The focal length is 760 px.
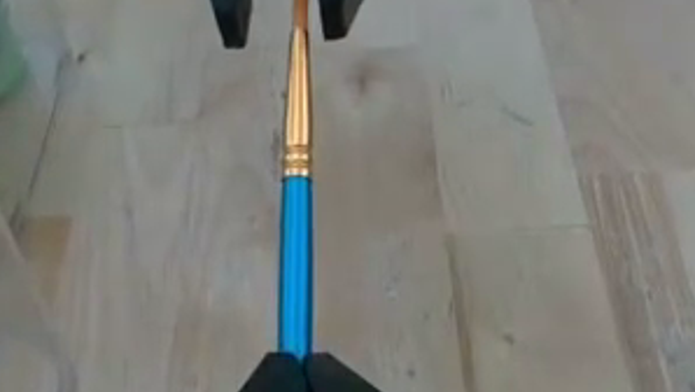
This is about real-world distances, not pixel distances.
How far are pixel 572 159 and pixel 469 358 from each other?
8.9cm

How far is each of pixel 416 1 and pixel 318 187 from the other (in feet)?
0.366

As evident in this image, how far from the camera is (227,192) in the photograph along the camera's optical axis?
0.287 metres

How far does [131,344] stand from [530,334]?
0.425 feet

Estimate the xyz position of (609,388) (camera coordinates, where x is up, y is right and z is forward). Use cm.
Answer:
(-5.7, 7.6, 23.4)

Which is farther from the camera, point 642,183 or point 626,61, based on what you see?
point 626,61

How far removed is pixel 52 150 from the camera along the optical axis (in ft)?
1.002

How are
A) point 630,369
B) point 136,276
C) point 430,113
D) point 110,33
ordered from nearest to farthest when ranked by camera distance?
point 630,369 → point 136,276 → point 430,113 → point 110,33

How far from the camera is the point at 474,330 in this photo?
247mm

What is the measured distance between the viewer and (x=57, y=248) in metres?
0.274

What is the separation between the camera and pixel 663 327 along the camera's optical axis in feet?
0.808

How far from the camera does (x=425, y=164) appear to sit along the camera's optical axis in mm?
291

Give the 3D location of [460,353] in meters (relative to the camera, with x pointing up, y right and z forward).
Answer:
(-0.050, 0.034, 0.243)

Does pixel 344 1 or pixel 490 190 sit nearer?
pixel 344 1

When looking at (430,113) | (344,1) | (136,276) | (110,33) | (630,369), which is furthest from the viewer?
(110,33)

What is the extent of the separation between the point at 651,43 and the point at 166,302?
21.5 cm

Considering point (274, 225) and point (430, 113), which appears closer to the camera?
point (274, 225)

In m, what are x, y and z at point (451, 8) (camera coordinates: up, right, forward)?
(0.081, 0.043, 0.345)

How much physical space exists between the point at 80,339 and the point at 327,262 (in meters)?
0.090

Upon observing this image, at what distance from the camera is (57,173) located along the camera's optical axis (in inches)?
11.72

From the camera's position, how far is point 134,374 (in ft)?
0.790

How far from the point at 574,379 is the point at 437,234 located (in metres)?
0.066

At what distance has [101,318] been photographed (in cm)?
25.5
